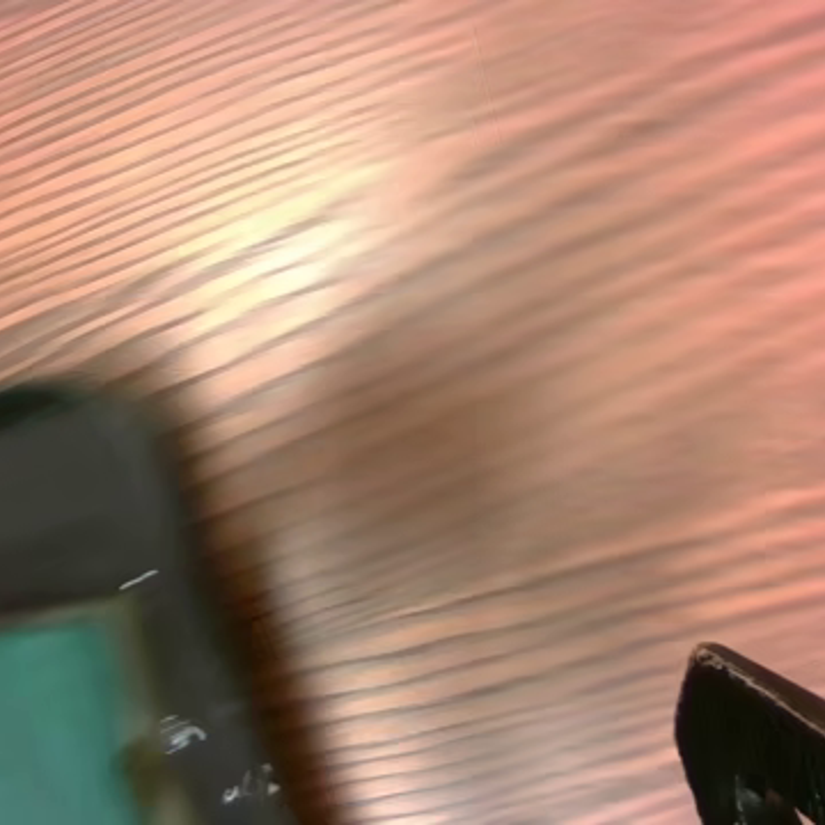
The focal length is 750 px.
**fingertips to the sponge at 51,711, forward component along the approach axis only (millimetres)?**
I'd say 97 mm.

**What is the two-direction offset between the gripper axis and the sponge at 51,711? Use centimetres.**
Move the gripper 8.3 cm to the left and 10.9 cm down.

